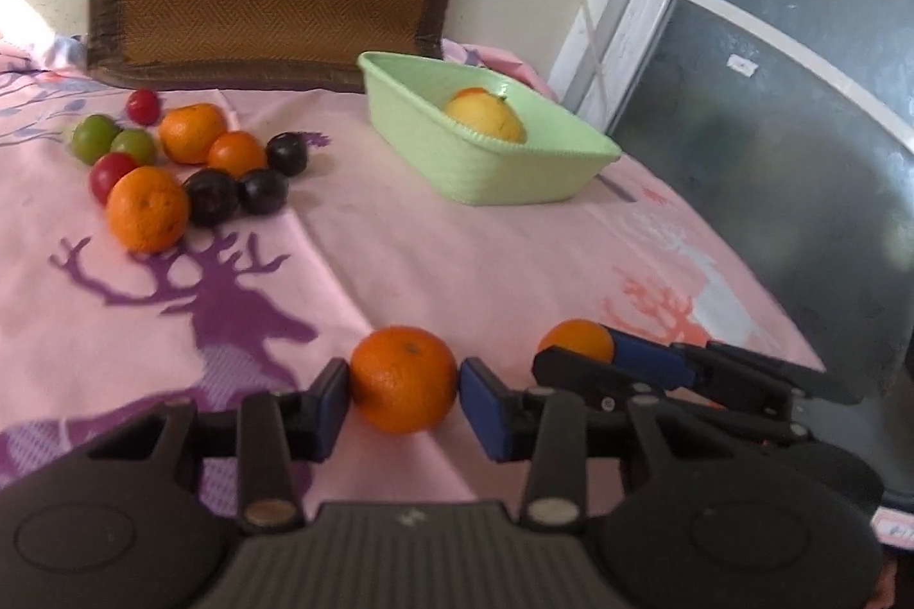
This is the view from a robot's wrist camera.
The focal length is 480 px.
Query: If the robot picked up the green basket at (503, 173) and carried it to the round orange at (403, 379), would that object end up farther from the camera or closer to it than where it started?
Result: Closer
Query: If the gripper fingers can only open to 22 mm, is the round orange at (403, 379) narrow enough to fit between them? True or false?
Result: False
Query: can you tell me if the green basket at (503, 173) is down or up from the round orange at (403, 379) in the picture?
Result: Up
